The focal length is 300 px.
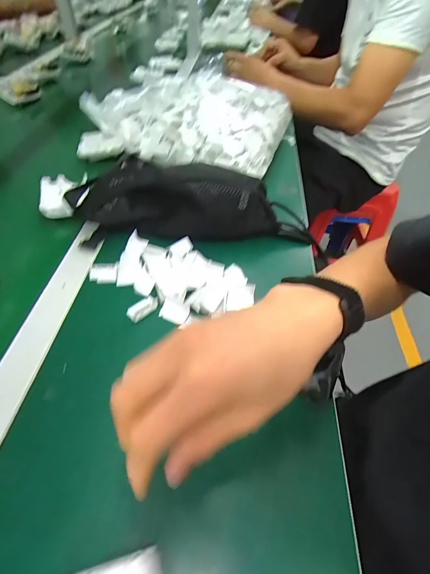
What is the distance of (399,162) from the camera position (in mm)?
818

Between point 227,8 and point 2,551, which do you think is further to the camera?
point 227,8

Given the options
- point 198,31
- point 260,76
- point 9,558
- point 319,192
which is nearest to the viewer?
point 9,558

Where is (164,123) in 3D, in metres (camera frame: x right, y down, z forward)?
(-0.095, -0.305, 0.567)

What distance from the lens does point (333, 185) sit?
88.6cm

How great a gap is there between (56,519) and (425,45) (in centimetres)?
96.1

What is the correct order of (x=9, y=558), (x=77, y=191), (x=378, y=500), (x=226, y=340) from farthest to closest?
(x=77, y=191), (x=378, y=500), (x=9, y=558), (x=226, y=340)

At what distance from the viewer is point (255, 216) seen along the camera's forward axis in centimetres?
41.9

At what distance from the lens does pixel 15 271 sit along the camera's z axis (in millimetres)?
1550

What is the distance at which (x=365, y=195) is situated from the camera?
3.022ft

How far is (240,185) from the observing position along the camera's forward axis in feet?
1.296

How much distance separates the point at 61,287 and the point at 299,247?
12.94 inches

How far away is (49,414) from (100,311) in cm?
12.1

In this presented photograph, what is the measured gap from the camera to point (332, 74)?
975 millimetres

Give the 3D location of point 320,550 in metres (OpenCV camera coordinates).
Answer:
(0.099, 0.247, 0.286)

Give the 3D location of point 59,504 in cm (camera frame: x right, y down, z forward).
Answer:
(-13.5, 18.9, 26.5)

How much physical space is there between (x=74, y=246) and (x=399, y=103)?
805mm

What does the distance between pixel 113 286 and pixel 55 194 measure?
20.2cm

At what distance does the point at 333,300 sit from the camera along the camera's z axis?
0.723ft

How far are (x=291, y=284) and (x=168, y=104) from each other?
53.1 cm

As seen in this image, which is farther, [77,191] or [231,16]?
[231,16]

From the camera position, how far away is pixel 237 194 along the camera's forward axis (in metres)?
0.399

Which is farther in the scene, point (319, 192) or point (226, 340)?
point (319, 192)
